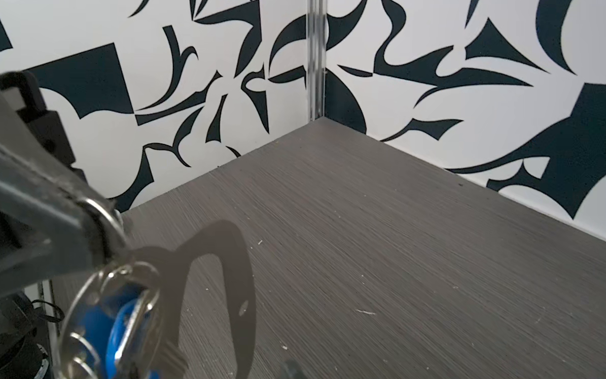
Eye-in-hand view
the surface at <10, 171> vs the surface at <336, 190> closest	the surface at <10, 171>
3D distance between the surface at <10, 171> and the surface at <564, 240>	68.2 cm
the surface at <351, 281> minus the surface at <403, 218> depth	-10.6 cm
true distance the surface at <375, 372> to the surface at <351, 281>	12.1 cm
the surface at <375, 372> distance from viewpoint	42.6 cm
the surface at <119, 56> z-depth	57.3 cm
